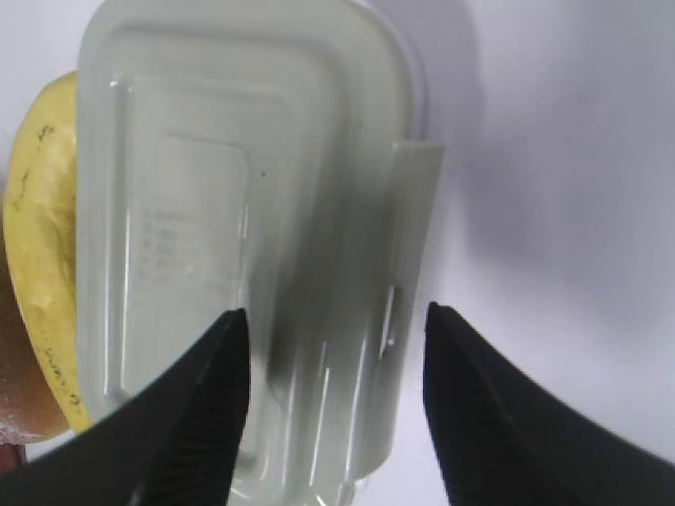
Q: Taking depth into account, what's the distance between pixel column 381, row 328 and pixel column 220, row 424?
A: 0.045 m.
Q: Pixel column 436, row 162 and pixel column 220, row 424: which one is nearer to the camera?
A: Pixel column 220, row 424.
Q: Estimate how far from the lens pixel column 326, row 458 is.
A: 0.128 m.
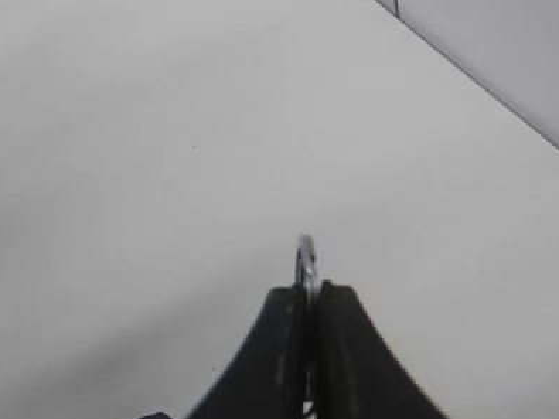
Q: Taking depth into account, what's the distance between pixel column 473, row 14 and pixel column 109, row 341?
A: 0.270 m.
Q: Pixel column 405, row 326 and pixel column 473, row 14: which one is nearer to the camera?
A: Pixel column 405, row 326.
Q: Estimate how far from the lens pixel column 109, row 341 is.
A: 0.366 m.
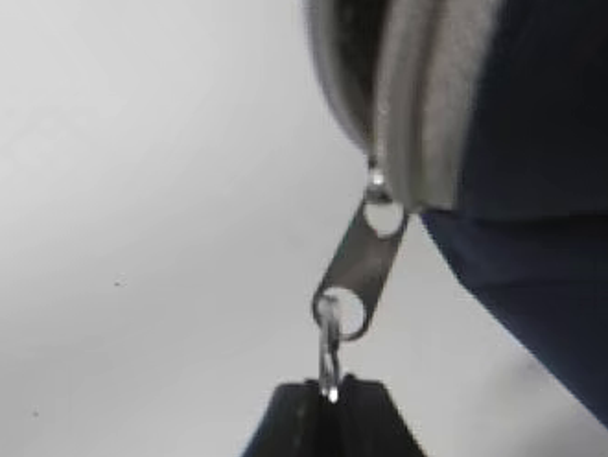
Q: Taking depth into account, what's the distance between pixel column 2, row 185 and pixel column 140, row 128?
A: 0.046 m.
Q: Pixel column 140, row 128 and pixel column 218, row 304: which one is nearer to the camera?
A: Pixel column 218, row 304.
Q: Estimate how far from the lens pixel column 2, row 185 is.
A: 0.278 m.
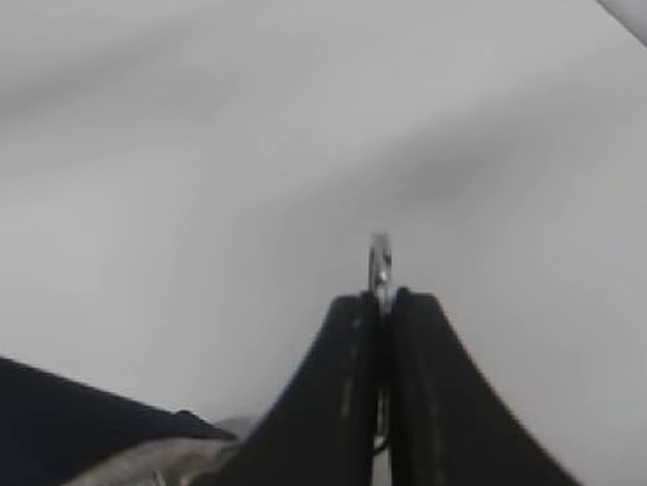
Q: Taking depth into account, what's the distance between pixel column 260, row 150 and pixel column 411, row 49?
A: 0.088 m.
Q: Pixel column 260, row 150 and pixel column 98, row 21: which one is nearer to the camera?
A: Pixel column 260, row 150.
Q: Estimate how far from the lens pixel column 411, row 49 is.
A: 0.399 m.
